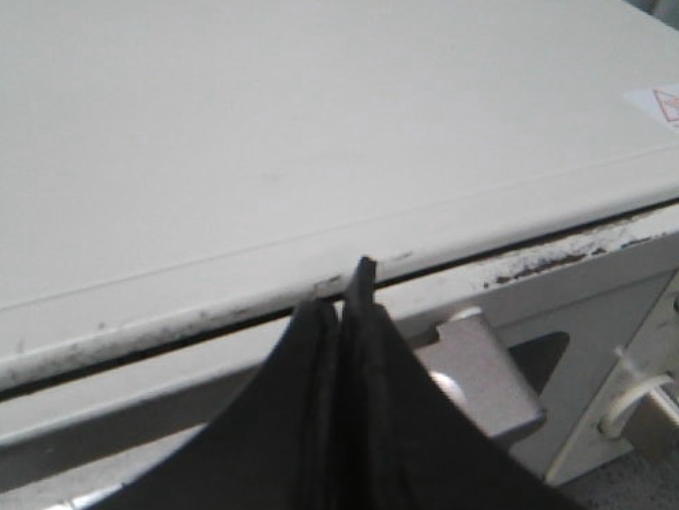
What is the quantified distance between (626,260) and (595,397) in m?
0.089

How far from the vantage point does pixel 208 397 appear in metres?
0.123

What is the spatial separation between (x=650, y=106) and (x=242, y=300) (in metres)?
0.142

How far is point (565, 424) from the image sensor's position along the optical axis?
0.245 m

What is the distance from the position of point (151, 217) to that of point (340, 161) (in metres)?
0.046

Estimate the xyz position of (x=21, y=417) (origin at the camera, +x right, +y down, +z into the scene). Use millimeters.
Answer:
(-50, 25, 110)

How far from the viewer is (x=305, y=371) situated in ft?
0.311

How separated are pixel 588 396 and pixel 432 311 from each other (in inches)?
4.97

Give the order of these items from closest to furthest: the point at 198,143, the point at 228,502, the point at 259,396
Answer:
the point at 228,502
the point at 259,396
the point at 198,143

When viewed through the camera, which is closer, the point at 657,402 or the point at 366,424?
the point at 366,424

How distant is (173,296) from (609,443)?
0.224m

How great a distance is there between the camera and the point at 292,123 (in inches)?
6.65

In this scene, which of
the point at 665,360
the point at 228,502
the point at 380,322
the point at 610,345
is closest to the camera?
the point at 228,502

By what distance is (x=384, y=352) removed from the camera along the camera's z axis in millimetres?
100

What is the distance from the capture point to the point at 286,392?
8.8cm

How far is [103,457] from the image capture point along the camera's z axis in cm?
11.9

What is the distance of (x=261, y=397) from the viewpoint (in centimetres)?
8.7

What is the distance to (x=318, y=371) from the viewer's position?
9.8 cm

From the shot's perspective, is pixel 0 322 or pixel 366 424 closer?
pixel 366 424

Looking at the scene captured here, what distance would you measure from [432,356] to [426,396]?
1.81 inches

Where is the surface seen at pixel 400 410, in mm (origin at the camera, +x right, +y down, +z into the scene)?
(7, 19, 83)

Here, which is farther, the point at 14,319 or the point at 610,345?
the point at 610,345

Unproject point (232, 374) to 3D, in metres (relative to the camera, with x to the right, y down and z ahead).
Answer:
(-0.019, 0.021, 0.122)
